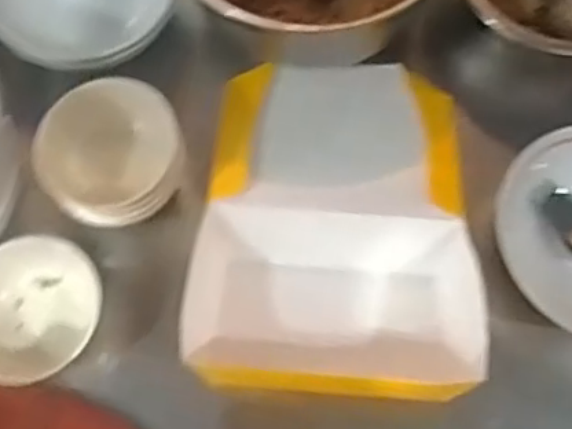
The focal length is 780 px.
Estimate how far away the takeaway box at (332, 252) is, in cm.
55.7
